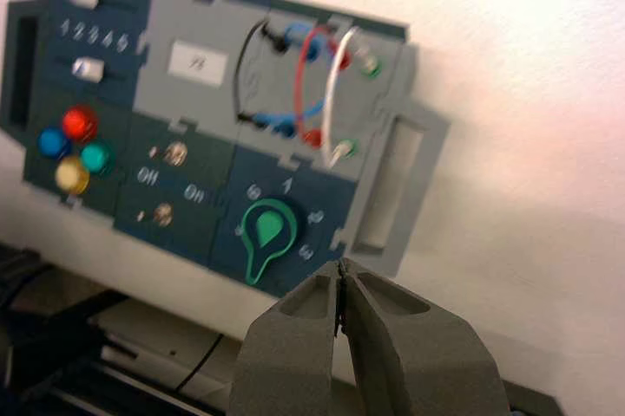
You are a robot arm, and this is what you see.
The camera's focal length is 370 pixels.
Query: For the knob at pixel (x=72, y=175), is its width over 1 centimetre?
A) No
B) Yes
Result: B
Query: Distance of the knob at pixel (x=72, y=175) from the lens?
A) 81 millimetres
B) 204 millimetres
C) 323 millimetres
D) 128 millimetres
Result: C
